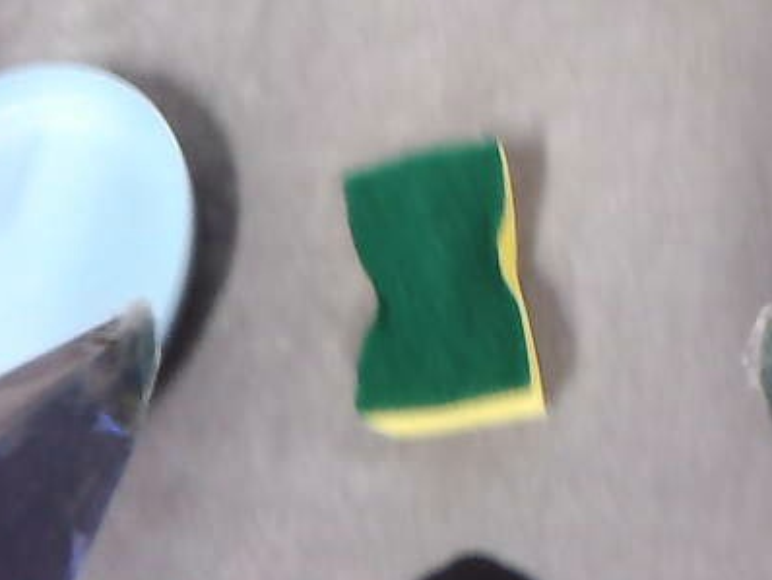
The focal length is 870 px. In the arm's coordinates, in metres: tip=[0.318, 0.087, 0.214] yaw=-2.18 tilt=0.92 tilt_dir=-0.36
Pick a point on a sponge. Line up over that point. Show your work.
Sponge: pixel (443, 286)
Where the gripper would land: (633, 515)
Error right in the image ≈ -0.058 m
Error up in the image ≈ 0.076 m
Image right, in the arm's axes = (cos(yaw), sin(yaw)) = (cos(-2.18), sin(-2.18)) = (-0.572, -0.820)
Image up, in the arm's axes = (-sin(yaw), cos(yaw)) = (0.820, -0.572)
Move = error right · image right + error up · image up = -0.058 · (-0.572, -0.820) + 0.076 · (0.820, -0.572) = (0.095, 0.004) m
Target = tip + move = (0.318, 0.087) + (0.095, 0.004) = (0.413, 0.091) m
Distance to move = √(0.095² + 0.004²) = 0.095 m
Already lined up (within 0.02 m)? 0.095 ≥ 0.02, so no
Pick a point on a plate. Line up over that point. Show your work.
Plate: pixel (22, 227)
Where the gripper would land: (633, 515)
Error right in the image ≈ -0.290 m
Error up in the image ≈ 0.144 m
Image right, in the arm's axes = (cos(yaw), sin(yaw)) = (cos(-2.18), sin(-2.18)) = (-0.572, -0.820)
Image up, in the arm's axes = (-sin(yaw), cos(yaw)) = (0.820, -0.572)
Move = error right · image right + error up · image up = -0.290 · (-0.572, -0.820) + 0.144 · (0.820, -0.572) = (0.284, 0.155) m
Target = tip + move = (0.318, 0.087) + (0.284, 0.155) = (0.602, 0.242) m
Distance to move = √(0.284² + 0.155²) = 0.324 m
Already lined up (within 0.02 m)? 0.324 ≥ 0.02, so no
